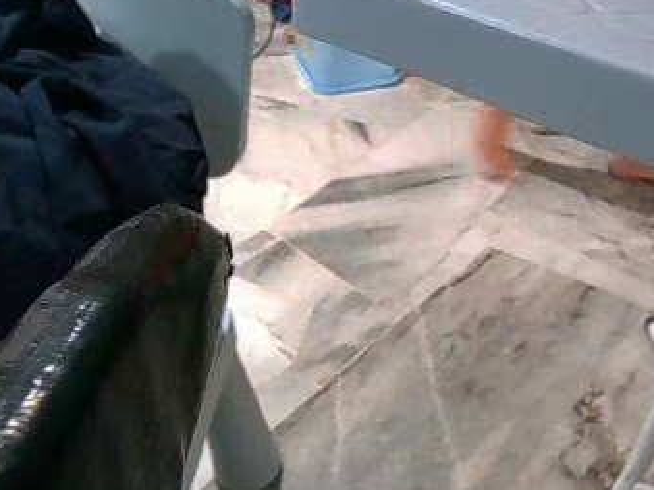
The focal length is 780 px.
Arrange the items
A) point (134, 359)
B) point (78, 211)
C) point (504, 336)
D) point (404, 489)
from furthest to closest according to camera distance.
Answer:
point (504, 336), point (404, 489), point (78, 211), point (134, 359)

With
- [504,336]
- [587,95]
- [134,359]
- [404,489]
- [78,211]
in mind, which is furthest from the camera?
[504,336]

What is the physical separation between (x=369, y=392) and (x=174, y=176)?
68.2 centimetres

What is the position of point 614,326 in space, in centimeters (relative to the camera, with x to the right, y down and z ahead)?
(45.7, 13.2, 121.2)

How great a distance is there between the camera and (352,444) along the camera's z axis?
105.7 cm

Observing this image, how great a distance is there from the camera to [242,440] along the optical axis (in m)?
0.973

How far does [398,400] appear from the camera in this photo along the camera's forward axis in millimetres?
1114

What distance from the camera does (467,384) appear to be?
1.128m

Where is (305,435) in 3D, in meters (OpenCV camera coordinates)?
(-0.026, 0.256, 1.079)

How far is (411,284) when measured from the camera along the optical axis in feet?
4.314

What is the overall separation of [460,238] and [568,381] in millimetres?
373

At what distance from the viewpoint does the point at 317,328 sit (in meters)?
1.242

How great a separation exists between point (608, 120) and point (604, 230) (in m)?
1.146

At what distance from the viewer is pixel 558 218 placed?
1444 mm

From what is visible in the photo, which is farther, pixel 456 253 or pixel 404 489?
pixel 456 253

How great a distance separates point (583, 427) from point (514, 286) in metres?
0.303

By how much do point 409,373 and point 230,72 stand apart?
600mm

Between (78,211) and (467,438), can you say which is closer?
(78,211)

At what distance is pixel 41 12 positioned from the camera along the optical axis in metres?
0.583

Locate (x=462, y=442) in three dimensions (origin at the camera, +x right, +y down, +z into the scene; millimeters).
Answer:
(181, 265, 1047)

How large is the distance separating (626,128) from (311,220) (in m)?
1.154

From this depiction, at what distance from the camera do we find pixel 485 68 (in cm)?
36.9

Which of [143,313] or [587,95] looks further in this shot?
[587,95]
